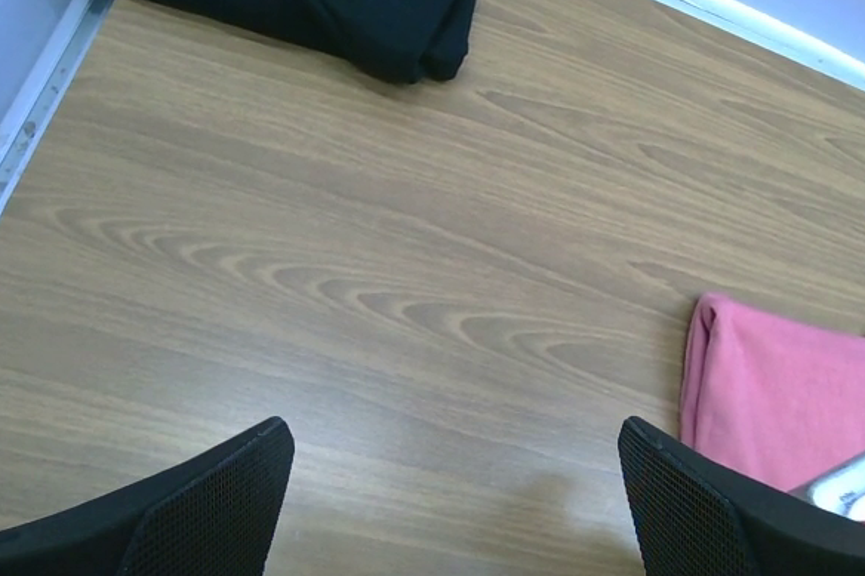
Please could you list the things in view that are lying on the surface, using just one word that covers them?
Fabrics

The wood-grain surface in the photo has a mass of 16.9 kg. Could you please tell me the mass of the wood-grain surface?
The wood-grain surface has a mass of 16.9 kg.

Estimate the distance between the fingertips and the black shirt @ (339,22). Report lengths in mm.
About 299 millimeters from the black shirt @ (339,22).

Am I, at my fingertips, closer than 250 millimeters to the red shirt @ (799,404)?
No

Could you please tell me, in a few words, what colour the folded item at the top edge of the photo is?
Black or very dark

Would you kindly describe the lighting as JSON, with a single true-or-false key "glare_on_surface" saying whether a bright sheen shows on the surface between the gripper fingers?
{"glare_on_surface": true}

